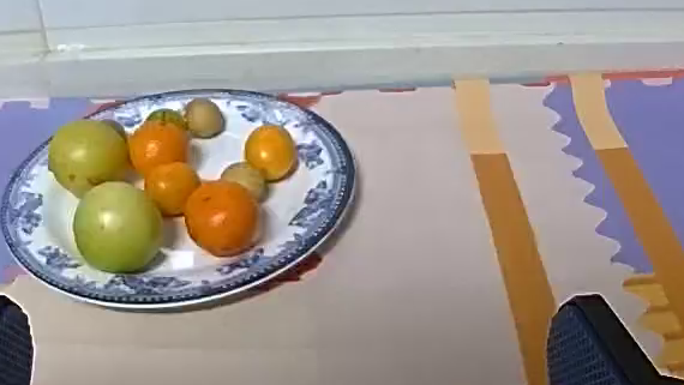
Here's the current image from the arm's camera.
Prompt: Is the orange at pixel [221, 217] too wide to fit in a gripper that opens to 2.3 inches? Answer yes or no.
Response: No

Prompt: Move the orange at pixel [221, 217], not the camera: which way, horizontally, gets it centred in the image?
Response: Right

